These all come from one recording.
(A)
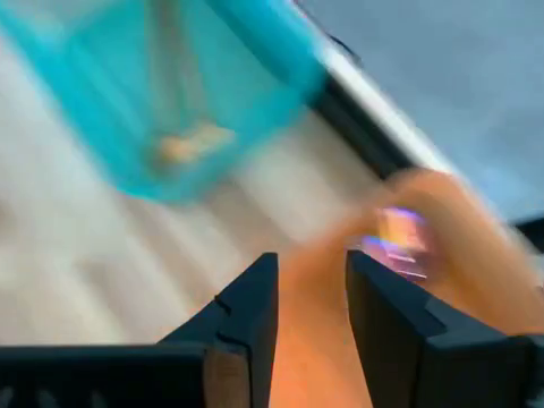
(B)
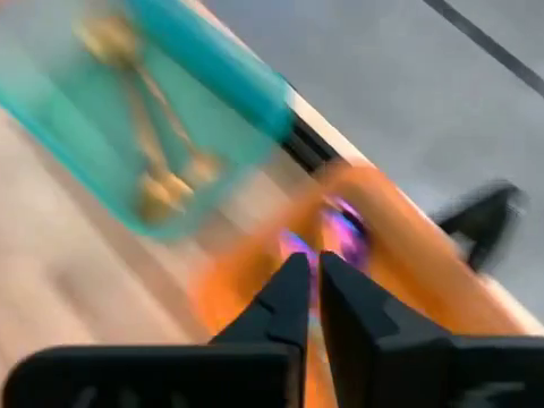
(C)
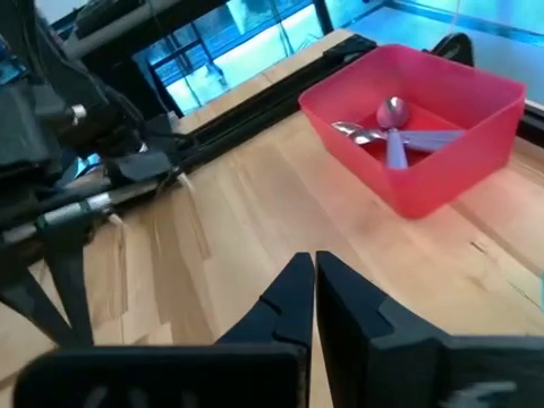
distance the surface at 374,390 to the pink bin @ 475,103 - 33.8 centimeters
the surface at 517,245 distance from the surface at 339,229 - 14.0 centimeters
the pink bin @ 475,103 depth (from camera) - 32.5 centimeters
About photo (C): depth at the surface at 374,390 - 5.6 centimeters
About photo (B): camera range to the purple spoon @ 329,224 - 22.1 centimeters
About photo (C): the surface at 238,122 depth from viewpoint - 53.0 centimeters
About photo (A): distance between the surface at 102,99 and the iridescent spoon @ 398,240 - 21.8 centimeters
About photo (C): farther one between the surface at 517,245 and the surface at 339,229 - the surface at 339,229
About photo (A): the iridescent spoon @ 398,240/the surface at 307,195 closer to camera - the iridescent spoon @ 398,240
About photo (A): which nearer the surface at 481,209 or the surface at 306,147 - the surface at 481,209
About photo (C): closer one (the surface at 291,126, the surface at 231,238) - the surface at 231,238
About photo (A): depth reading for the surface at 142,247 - 23.6 centimeters
